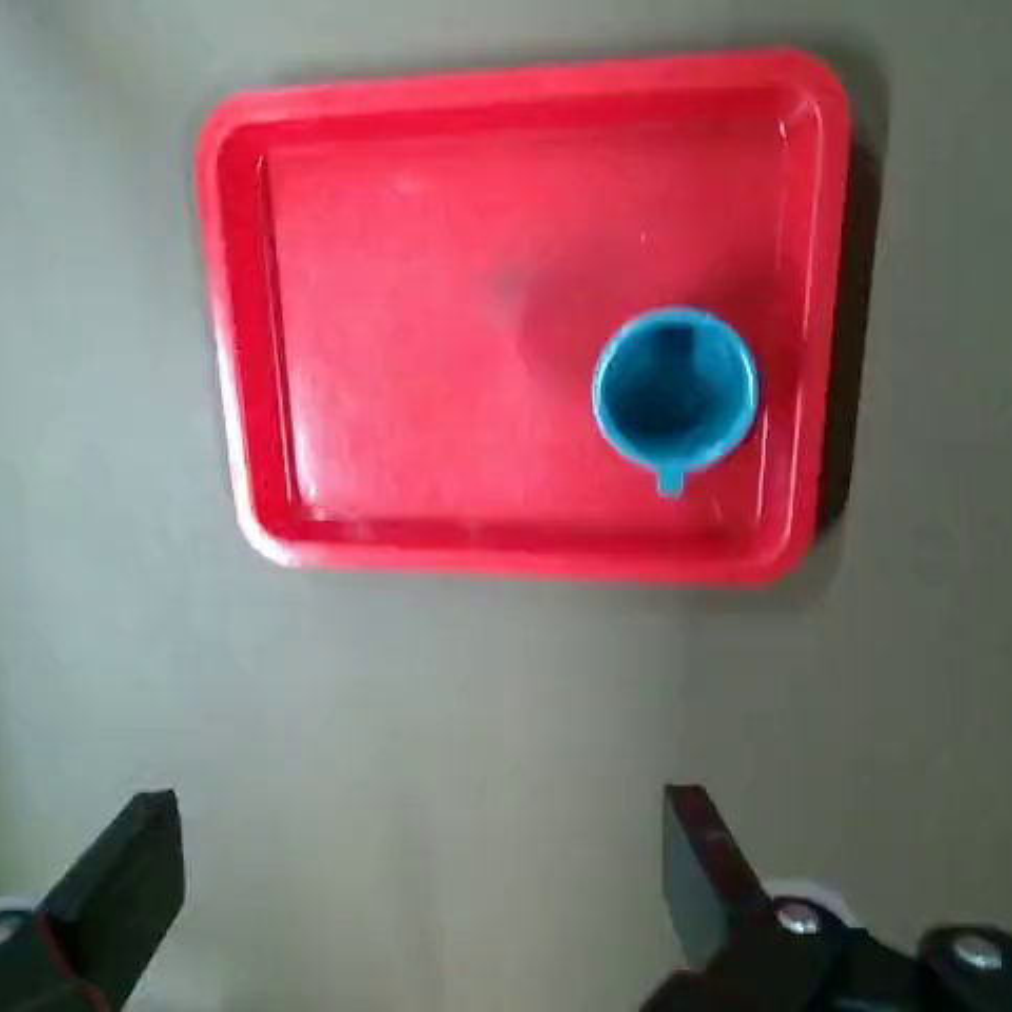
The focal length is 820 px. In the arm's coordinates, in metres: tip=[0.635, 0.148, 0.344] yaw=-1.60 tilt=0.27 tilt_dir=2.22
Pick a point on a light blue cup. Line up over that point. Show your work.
Light blue cup: pixel (673, 393)
Spot straight below the gripper: (582, 444)
Gap right in the image ≈ 0.049 m
Gap up in the image ≈ 0.031 m
Image right, in the arm's axes = (cos(yaw), sin(yaw)) = (cos(-1.60), sin(-1.60)) = (-0.029, -1.000)
Image up, in the arm's axes = (-sin(yaw), cos(yaw)) = (1.000, -0.029)
Move = gap right × image right + gap up × image up = 0.049 × (-0.029, -1.000) + 0.031 × (1.000, -0.029) = (0.030, -0.050) m
New position = tip + move = (0.635, 0.148) + (0.030, -0.050) = (0.665, 0.098) m
Distance to move = √(0.030² + (-0.050)²) = 0.058 m
Already lined up (within 0.02 m)? 0.058 ≥ 0.02, so no
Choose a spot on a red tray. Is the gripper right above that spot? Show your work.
Red tray: pixel (426, 317)
Spot straight below the gripper: (582, 444)
Gap right in the image ≈ -0.090 m
Gap up in the image ≈ 0.071 m
Image right, in the arm's axes = (cos(yaw), sin(yaw)) = (cos(-1.60), sin(-1.60)) = (-0.029, -1.000)
Image up, in the arm's axes = (-sin(yaw), cos(yaw)) = (1.000, -0.029)
Move = gap right × image right + gap up × image up = -0.090 × (-0.029, -1.000) + 0.071 × (1.000, -0.029) = (0.074, 0.088) m
New position = tip + move = (0.635, 0.148) + (0.074, 0.088) = (0.709, 0.236) m
Distance to move = √(0.074² + 0.088²) = 0.115 m
Lined up (within 0.02 m)? 0.115 ≥ 0.02, so no
